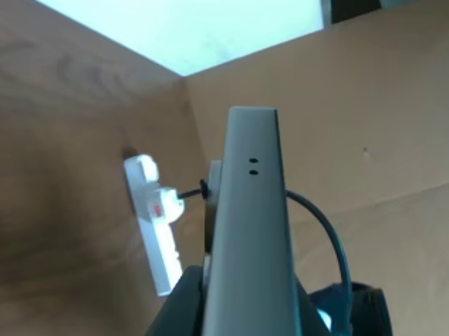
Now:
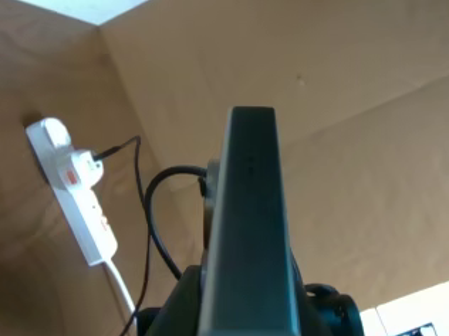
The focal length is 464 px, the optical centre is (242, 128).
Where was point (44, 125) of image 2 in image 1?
[140, 160]
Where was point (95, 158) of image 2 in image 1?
[179, 196]
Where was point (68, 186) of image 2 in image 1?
[153, 218]
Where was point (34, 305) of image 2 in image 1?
[114, 322]
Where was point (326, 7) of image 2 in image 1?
[399, 86]
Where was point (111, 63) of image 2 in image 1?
[191, 112]
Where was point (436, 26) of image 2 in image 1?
out of view
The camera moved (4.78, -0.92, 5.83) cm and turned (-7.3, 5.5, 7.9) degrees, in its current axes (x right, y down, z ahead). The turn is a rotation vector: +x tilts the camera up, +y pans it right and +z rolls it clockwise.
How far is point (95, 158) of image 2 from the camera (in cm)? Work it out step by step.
Same point in image 1: (179, 196)
Lens distortion: small
Corrected for the turn = (179, 196) rotated by (7.3, -5.5, -7.9) degrees = (140, 148)
Shift in x = 140 - 95 = 45 px
Pixels from centre = 140 - 242 = -102 px
Depth = (focal length * move right - pixels from centre * move ahead) / shift = (464 * 4.78 - (-102) * 5.83) / 45 = (2217.92 - (-594.66)) / 45 = 2812.58 / 45 = 62.5 cm
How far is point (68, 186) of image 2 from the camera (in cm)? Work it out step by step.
Same point in image 1: (153, 218)
Lens distortion: small
Corrected for the turn = (153, 218) rotated by (7.3, -5.5, -7.9) degrees = (117, 174)
Shift in x = 117 - 68 = 49 px
Pixels from centre = 117 - 242 = -125 px
Depth = (focal length * move right - pixels from centre * move ahead) / shift = (464 * 4.78 - (-125) * 5.83) / 49 = (2217.92 - (-728.75)) / 49 = 2946.67 / 49 = 60.1 cm
